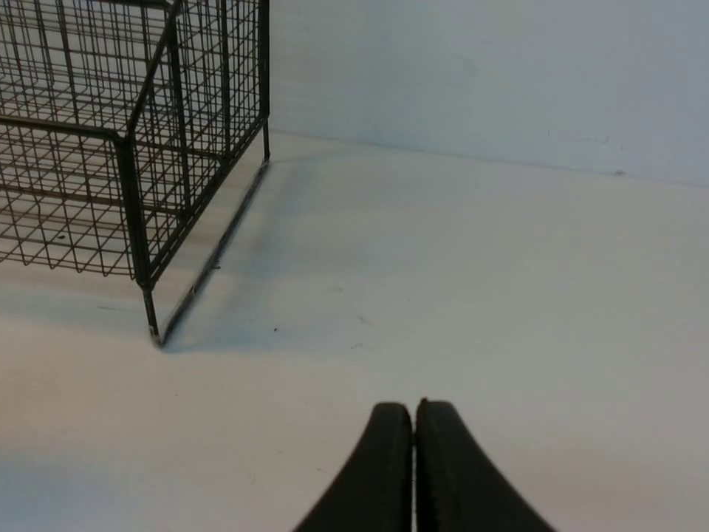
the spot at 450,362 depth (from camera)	36 cm
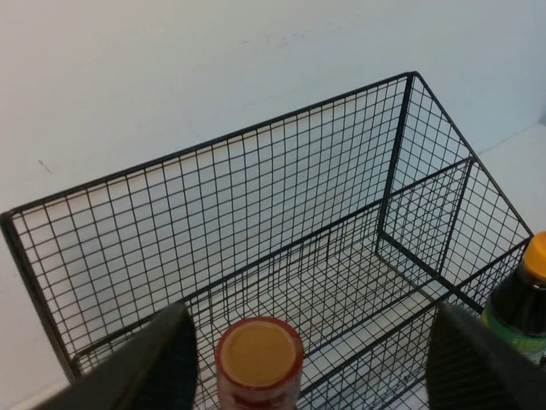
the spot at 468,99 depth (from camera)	70 cm
